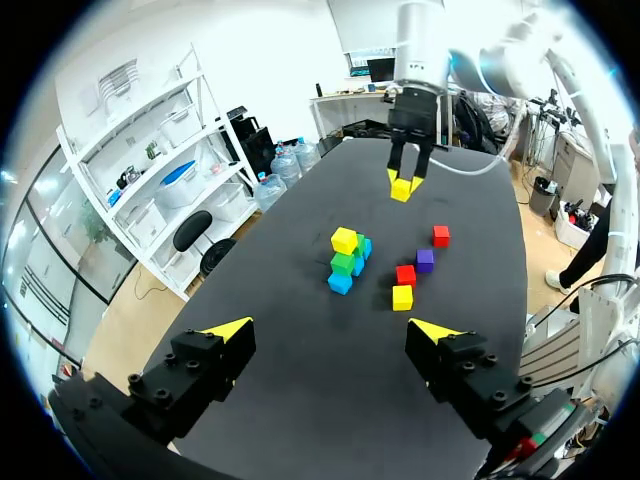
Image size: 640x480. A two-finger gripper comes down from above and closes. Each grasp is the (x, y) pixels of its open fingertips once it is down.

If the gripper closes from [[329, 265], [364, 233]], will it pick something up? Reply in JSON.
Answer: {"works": true}

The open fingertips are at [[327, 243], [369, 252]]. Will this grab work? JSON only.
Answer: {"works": true}

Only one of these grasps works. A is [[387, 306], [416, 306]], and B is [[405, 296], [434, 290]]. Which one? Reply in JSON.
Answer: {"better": "A", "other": "finger_hits_object"}

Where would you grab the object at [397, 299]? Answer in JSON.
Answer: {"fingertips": [[386, 301], [417, 300]]}

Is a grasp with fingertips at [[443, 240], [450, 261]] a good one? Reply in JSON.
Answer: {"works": false, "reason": "finger_hits_object"}

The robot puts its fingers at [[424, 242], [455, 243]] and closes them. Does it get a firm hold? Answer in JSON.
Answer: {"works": true}

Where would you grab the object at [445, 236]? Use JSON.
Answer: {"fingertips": [[427, 239], [451, 240]]}

